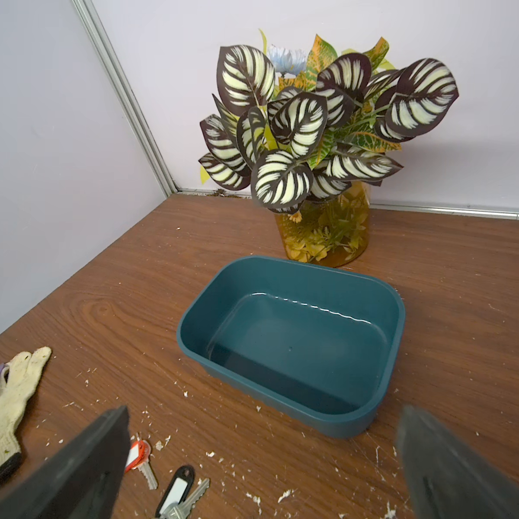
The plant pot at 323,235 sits 14 inches from the gripper's fingertips.
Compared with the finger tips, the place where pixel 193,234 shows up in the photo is higher.
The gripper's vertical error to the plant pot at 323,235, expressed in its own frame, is 3 inches down.
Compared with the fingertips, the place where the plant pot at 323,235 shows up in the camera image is higher.
